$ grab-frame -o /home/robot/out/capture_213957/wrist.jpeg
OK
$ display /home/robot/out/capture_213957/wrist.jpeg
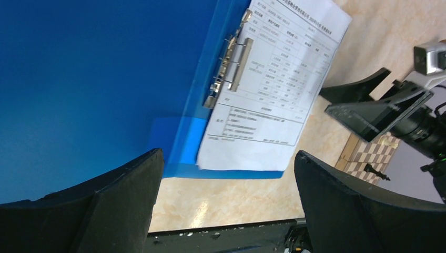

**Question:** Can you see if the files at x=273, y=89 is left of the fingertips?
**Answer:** No

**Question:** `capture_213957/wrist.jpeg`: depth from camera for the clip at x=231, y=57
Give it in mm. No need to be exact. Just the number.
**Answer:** 300

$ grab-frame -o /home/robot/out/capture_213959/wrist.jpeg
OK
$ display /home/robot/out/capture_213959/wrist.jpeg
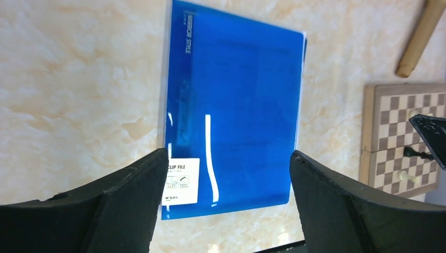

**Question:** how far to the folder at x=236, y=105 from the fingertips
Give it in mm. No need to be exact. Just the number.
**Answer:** 237

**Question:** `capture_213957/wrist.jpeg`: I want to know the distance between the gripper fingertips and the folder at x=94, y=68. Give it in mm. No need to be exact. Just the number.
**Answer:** 170

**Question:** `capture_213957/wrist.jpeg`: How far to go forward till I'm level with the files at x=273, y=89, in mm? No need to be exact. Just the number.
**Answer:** 199

